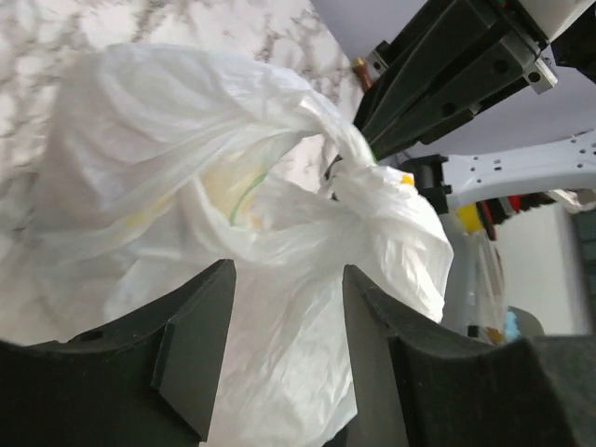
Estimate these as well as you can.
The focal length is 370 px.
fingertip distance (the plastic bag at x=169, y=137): 0.10 meters
